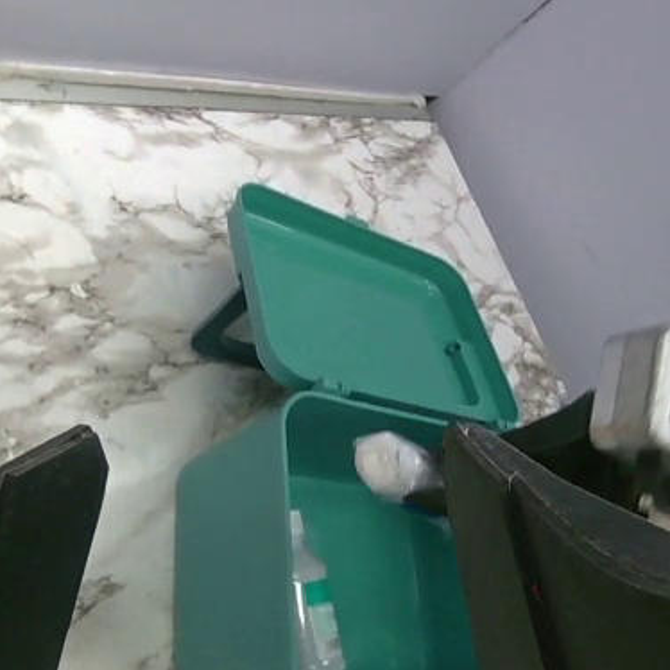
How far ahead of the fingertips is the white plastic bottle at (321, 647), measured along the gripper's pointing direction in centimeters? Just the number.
4.8
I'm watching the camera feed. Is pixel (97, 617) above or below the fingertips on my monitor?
Below
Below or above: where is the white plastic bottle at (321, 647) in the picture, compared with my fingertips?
Below
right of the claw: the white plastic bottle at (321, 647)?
Yes
